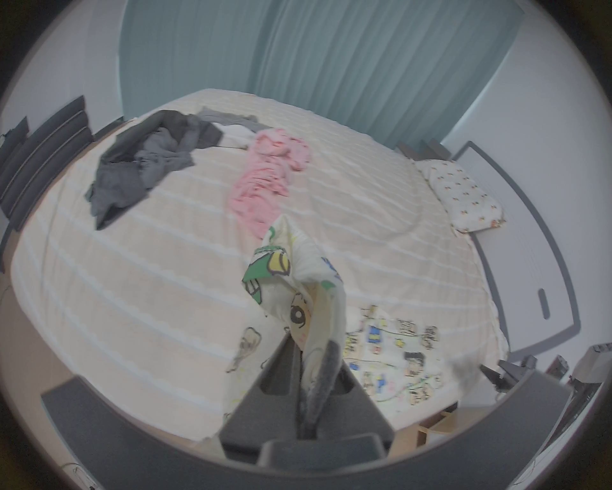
Say the depth of the surface at x=371, y=202.
approx. 49.4 centimeters
Work out how far the surface at x=381, y=166 is from the camera's viewpoint.
approx. 73.9 centimeters
So how far away from us is the surface at x=343, y=103 in this picture?
approx. 103.2 centimeters
Please determine how far apart the surface at x=371, y=202 and the surface at x=441, y=160 are.
approx. 103.8 centimeters
Measure the straight-line distance from the surface at x=424, y=286 to the surface at x=381, y=166.
approx. 62.2 centimeters
depth from camera for the surface at x=424, y=286
approx. 39.0 centimeters
